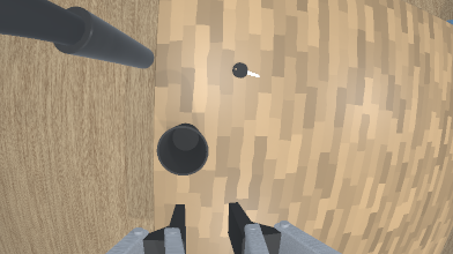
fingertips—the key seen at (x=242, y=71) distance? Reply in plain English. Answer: Approximately 32.1 cm.
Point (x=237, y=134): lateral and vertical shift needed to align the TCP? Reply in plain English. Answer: Adjust 7.8 cm right and 0.8 cm up.
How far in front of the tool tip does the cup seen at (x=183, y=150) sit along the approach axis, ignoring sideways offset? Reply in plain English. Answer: 30.0 cm more.
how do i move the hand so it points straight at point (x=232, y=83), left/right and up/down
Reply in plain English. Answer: You'd go 6.7 cm right and 9.7 cm up.
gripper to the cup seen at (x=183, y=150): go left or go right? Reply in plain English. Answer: Left!
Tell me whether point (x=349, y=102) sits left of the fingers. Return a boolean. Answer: false
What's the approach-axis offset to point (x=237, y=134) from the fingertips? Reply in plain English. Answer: Around 29.8 cm to go.
